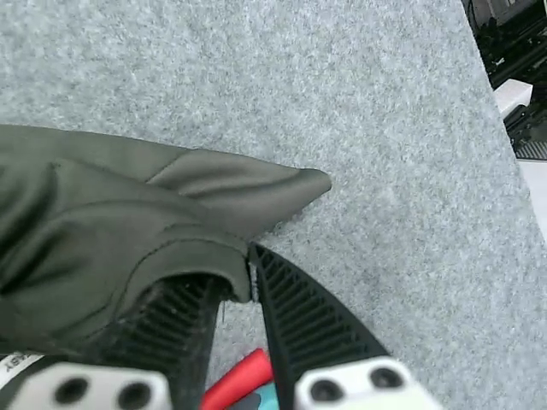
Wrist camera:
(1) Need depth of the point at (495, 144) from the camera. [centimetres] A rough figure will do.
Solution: 29
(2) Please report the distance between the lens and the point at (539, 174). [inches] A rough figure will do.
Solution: 38
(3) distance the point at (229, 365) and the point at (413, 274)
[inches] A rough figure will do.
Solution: 6
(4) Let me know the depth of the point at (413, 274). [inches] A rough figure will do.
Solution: 11
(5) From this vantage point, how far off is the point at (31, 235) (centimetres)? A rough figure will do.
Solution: 16
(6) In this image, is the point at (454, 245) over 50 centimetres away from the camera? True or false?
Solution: false
